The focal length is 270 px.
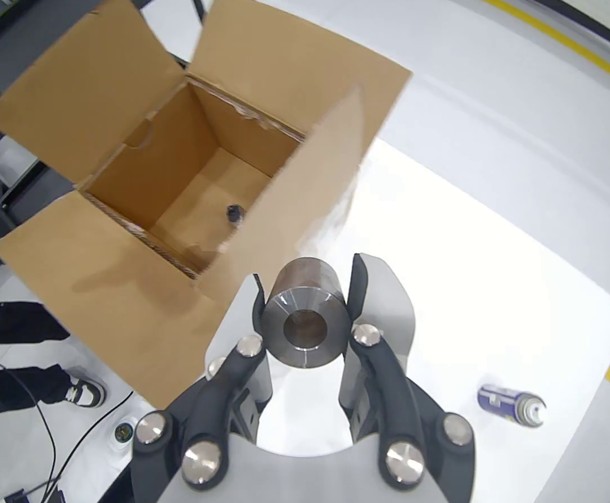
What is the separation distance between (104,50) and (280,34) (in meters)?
0.222

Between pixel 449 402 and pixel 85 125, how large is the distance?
65.1 cm

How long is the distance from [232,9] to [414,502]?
1.701ft

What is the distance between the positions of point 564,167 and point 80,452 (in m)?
2.069

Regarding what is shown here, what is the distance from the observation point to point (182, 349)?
0.279 metres

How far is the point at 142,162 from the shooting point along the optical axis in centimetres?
43.2

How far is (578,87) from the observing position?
1.315 m

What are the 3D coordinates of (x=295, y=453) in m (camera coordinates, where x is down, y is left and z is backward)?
(0.312, 0.016, -0.401)

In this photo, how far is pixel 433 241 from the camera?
1.578 ft

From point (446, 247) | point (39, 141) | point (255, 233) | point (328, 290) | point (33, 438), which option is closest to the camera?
point (328, 290)

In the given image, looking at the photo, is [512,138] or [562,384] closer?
[562,384]

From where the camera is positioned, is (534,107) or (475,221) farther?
(534,107)

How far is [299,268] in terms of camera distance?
0.403 ft

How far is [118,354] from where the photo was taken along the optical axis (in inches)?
10.64

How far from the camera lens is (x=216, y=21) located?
38.7cm

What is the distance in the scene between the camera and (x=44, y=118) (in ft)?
1.073

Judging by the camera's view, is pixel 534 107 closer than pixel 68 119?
No

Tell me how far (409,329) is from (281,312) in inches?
1.82

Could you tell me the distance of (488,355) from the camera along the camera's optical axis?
419 millimetres

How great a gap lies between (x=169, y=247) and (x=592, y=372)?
0.754 metres

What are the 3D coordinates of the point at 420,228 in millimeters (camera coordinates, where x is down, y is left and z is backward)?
(-37, -209, -491)

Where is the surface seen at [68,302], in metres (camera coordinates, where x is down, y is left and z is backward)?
(0.055, 0.252, -0.289)

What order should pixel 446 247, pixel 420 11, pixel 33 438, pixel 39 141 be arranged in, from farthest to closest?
pixel 420 11 > pixel 33 438 > pixel 446 247 > pixel 39 141
